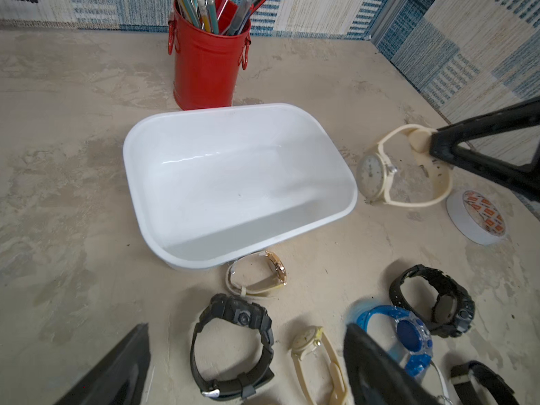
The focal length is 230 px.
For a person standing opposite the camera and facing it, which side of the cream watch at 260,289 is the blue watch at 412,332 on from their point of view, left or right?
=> Left.
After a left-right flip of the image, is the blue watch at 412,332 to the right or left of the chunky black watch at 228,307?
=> Left.
